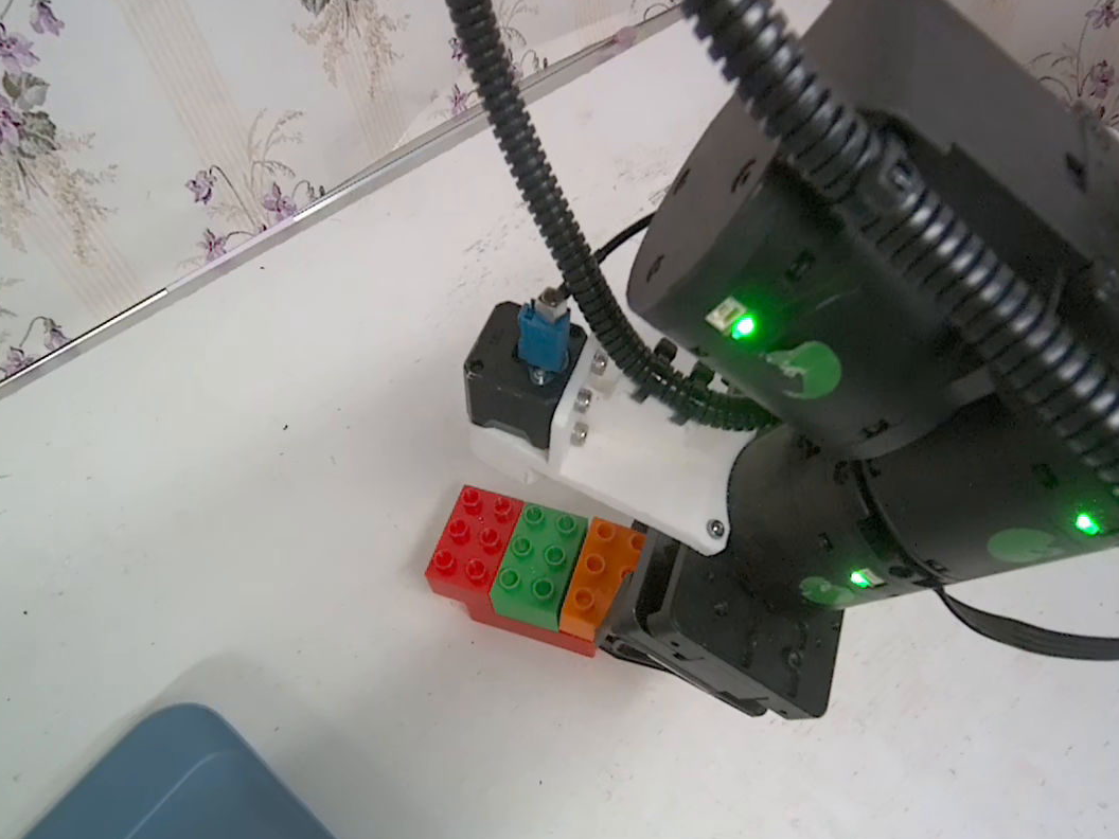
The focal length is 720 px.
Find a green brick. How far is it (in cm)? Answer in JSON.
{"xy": [539, 561], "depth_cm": 32.5}
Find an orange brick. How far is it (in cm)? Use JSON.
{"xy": [610, 552], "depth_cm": 32.2}
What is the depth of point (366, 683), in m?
0.341
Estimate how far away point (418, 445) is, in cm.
41.0
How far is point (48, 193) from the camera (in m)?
0.448
